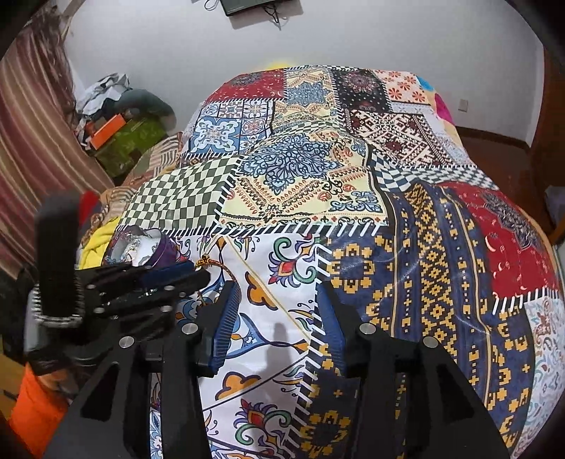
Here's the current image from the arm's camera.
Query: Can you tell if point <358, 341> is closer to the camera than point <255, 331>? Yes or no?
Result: Yes.
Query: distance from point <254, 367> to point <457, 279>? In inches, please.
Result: Around 6.7 inches.
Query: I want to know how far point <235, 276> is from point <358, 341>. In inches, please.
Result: Around 5.8 inches.
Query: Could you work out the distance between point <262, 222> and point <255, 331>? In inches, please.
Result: Around 4.1 inches.
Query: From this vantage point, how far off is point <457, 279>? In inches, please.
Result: Around 4.5 inches.
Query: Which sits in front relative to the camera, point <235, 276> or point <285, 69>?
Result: Point <235, 276>.
